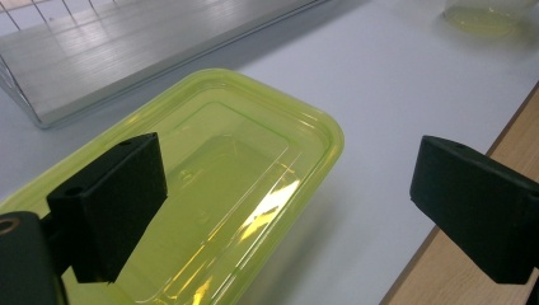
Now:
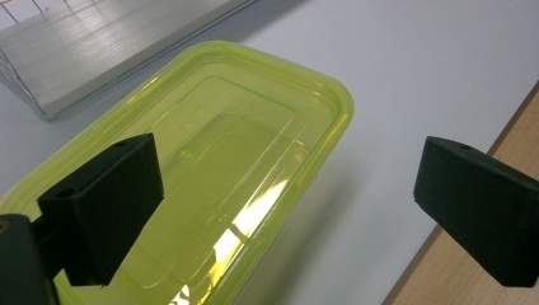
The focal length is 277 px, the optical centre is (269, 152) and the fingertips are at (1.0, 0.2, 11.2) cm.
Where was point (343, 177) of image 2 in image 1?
[329, 207]
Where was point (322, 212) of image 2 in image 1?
[306, 241]
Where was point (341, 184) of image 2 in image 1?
[326, 214]
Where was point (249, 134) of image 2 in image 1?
[245, 158]
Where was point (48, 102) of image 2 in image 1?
[46, 111]
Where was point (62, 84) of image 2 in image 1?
[62, 94]
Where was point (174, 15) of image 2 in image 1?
[178, 38]
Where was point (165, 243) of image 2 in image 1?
[156, 260]
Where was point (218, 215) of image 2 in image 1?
[210, 235]
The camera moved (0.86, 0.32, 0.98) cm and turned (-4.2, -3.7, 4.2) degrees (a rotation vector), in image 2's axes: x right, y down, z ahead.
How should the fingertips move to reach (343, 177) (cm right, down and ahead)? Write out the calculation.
Match in image 1: (329, 207)
Lens distortion: small
Without the rotation = (329, 207) rotated by (4.2, 3.7, -4.2) degrees = (350, 182)
Shift in x = 350 - 343 = 7 px, too small to triangulate
Depth ≈ 17.0 cm
Right of the camera = (x - centre x) * depth / focal length = (343 - 269) * 17.0 / 277 = 4.5 cm
Down from the camera = (y - centre y) * depth / focal length = (177 - 152) * 17.0 / 277 = 1.5 cm
From the fingertips = (right, down, depth) - fingertips = (4.5, 1.5, 17.0) - (1.0, 0.2, 11.2) = (3.5, 1.3, 5.8) cm
Would the fingertips close on that exact spot? no
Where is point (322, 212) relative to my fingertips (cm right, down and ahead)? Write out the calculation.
Match in image 1: (306, 241)
Lens distortion: small
Without the rotation = (306, 241) rotated by (4.2, 3.7, -4.2) degrees = (329, 216)
Shift in x = 329 - 322 = 7 px, too small to triangulate
Depth ≈ 15.8 cm
Right of the camera = (x - centre x) * depth / focal length = (322 - 269) * 15.8 / 277 = 3.0 cm
Down from the camera = (y - centre y) * depth / focal length = (212 - 152) * 15.8 / 277 = 3.4 cm
From the fingertips = (right, down, depth) - fingertips = (3.0, 3.4, 15.8) - (1.0, 0.2, 11.2) = (2.0, 3.2, 4.6) cm
Would the fingertips close on that exact spot? no
